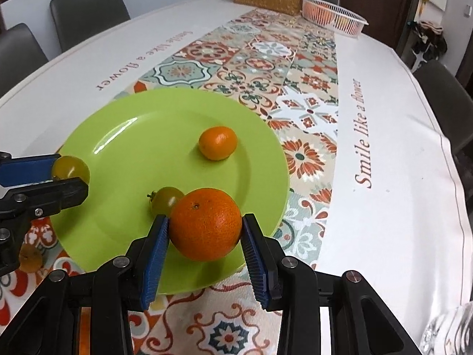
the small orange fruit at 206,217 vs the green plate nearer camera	the small orange fruit
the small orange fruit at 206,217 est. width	38 millimeters
